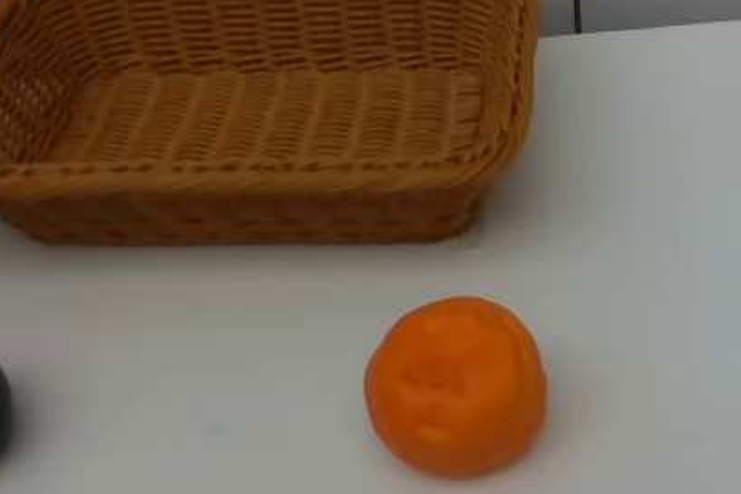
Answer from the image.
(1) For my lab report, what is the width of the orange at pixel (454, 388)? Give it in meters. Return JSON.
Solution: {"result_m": 0.071}
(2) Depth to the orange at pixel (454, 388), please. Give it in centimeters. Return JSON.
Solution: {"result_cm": 41.8}
